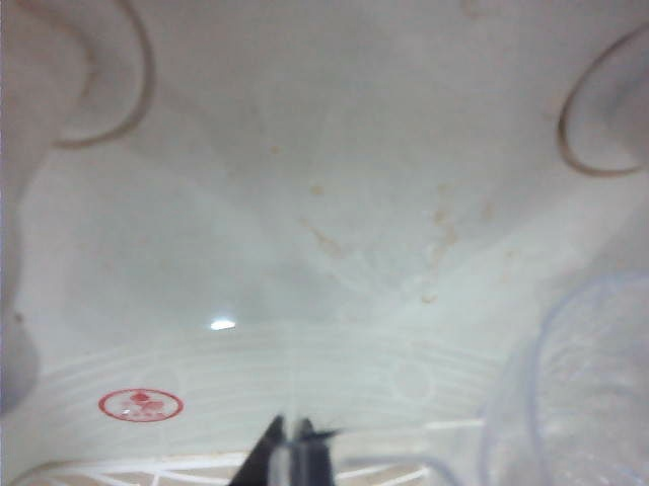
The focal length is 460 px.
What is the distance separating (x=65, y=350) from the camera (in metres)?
0.126

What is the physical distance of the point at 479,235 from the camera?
0.106 m

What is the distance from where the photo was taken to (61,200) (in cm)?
8.8

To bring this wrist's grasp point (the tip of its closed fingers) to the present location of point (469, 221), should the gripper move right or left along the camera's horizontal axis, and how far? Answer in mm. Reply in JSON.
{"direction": "right", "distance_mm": 39}

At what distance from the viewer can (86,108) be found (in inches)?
2.93

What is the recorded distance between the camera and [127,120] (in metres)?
0.077

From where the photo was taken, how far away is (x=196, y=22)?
6.6cm

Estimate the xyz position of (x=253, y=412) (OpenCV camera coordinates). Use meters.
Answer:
(-0.029, 0.060, 0.165)

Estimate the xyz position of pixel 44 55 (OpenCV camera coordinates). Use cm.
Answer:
(-4.2, -2.8, 6.8)

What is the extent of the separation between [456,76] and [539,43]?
1.3 cm

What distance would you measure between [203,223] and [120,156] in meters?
0.021

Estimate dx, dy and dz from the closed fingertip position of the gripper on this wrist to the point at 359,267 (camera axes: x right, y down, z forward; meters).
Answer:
(0.015, -0.032, 0.013)

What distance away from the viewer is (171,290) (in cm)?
11.1

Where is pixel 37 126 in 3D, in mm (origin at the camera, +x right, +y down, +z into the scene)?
(-49, -20, 76)

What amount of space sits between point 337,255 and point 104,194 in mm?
49

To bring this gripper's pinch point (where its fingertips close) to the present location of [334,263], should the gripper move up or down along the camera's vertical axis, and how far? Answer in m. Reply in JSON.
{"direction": "up", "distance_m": 0.033}

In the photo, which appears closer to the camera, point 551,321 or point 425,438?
point 551,321

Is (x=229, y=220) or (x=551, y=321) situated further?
(x=551, y=321)

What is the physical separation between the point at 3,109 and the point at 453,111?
0.243 feet

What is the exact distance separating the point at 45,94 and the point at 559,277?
11.8cm

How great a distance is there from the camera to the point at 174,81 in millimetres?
72

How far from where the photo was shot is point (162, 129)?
7.8cm

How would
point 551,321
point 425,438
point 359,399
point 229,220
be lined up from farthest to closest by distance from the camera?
point 425,438 → point 359,399 → point 551,321 → point 229,220

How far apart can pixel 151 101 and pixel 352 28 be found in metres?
0.034

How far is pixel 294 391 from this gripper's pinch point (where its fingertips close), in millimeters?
61

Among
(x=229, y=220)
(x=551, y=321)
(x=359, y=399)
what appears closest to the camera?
(x=229, y=220)

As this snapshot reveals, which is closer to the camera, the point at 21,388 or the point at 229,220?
the point at 229,220
